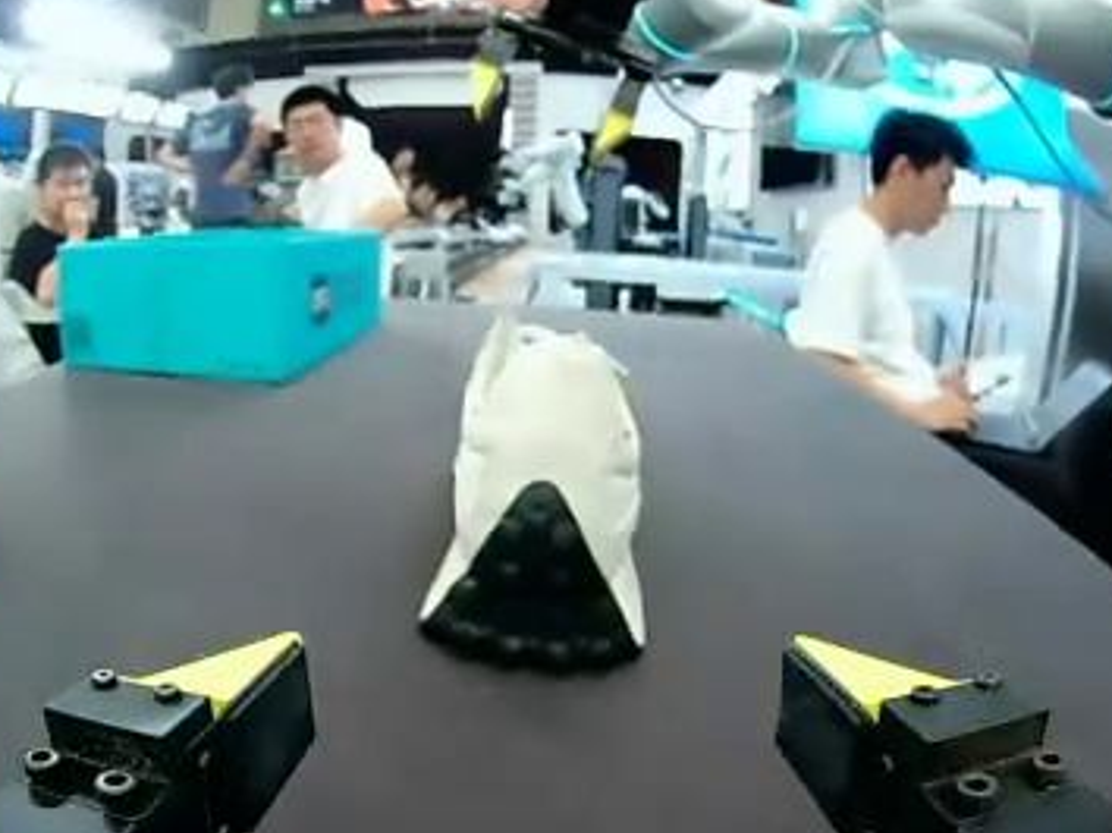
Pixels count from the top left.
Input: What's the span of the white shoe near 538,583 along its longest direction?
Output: 12.6 centimetres
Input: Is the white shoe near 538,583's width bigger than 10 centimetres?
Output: no
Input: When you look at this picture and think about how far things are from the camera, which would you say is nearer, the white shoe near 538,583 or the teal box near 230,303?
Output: the white shoe
